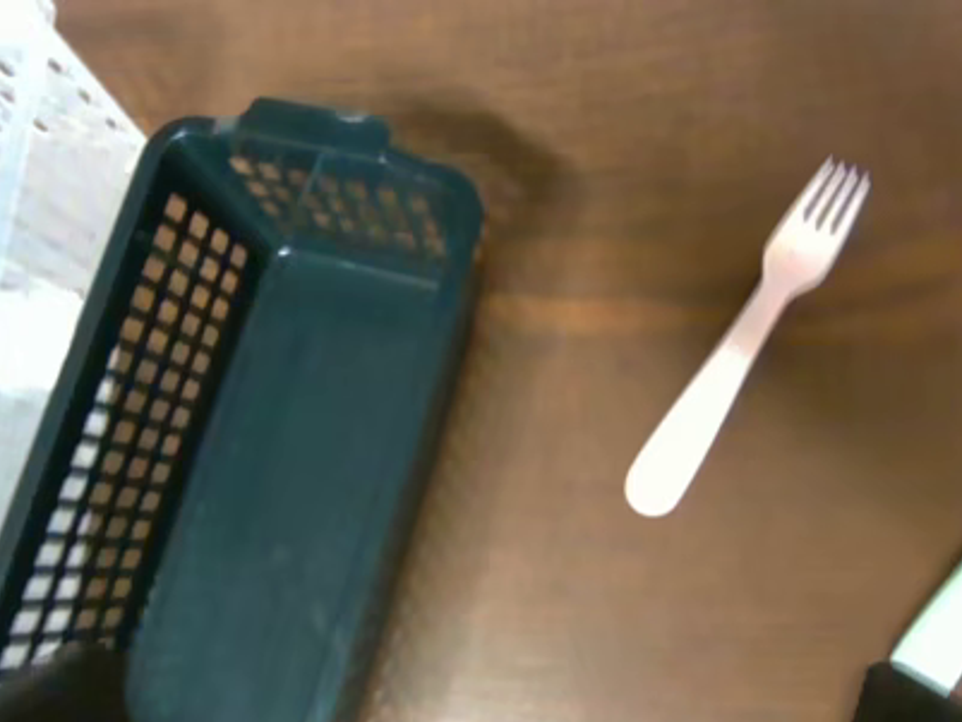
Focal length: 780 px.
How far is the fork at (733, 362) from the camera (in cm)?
32.3
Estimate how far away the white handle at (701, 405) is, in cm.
31.6
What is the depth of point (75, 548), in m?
0.295
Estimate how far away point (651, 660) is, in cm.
30.1
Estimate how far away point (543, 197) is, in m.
0.342
